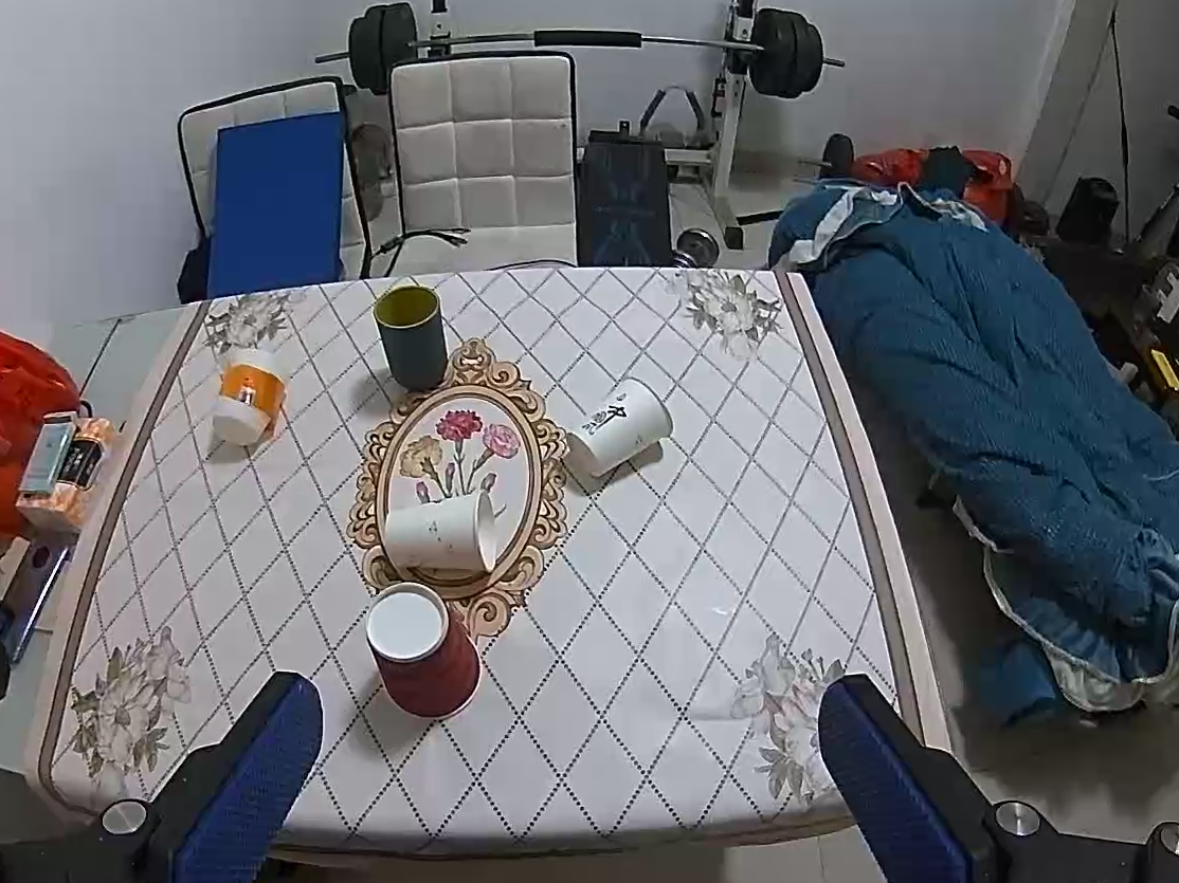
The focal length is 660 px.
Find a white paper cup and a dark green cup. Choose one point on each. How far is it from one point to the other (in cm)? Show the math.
White paper cup: pixel (628, 422), depth: about 62.7 cm
Dark green cup: pixel (411, 316), depth: about 67.8 cm
Offset across the image: about 26.0 cm
Depth offset = 67.8 - 62.7 = 5.1 cm
Straight-line distance = sqrt(offset across the image^2 + depth offset^2) = sqrt(26.0^2 + 5.1^2) = 26.5 cm
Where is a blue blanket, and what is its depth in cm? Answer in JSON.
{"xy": [1087, 498], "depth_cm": 98.3}
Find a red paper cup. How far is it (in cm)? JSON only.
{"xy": [422, 650], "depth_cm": 44.5}
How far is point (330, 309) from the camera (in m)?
0.81
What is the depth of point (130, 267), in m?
1.05
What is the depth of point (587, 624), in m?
0.57
